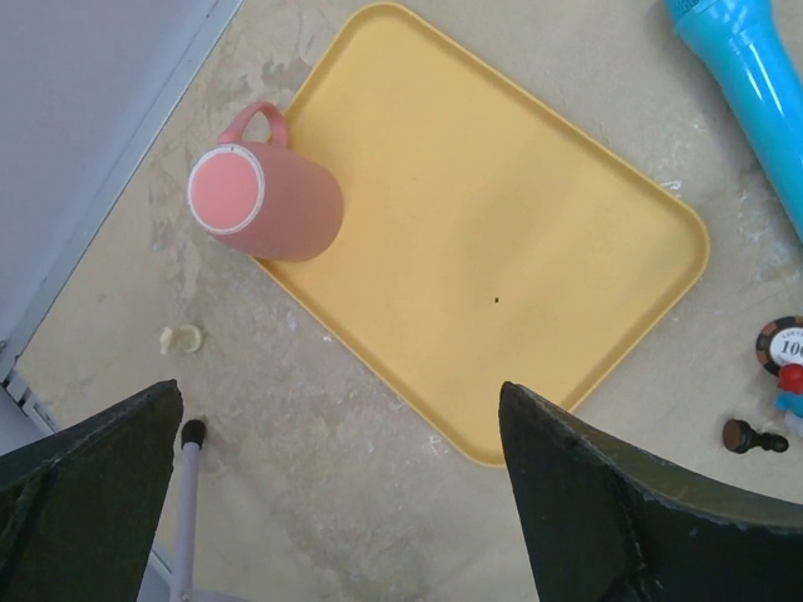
For 'the gripper does not have the blue microphone on its ___ side' to be accurate in the camera view, which word goes in the blank, right or left?
1: left
2: right
1
Viewed in portrait after an anticlockwise quarter-turn, does the yellow tray at column 531, row 213 lie toward the bottom or top?
1: top
2: bottom
1
Hooking the yellow tray at column 531, row 213 and towing it rightward across the picture would take it which way, toward the centre or away from the centre?
1: away from the centre
2: toward the centre
1
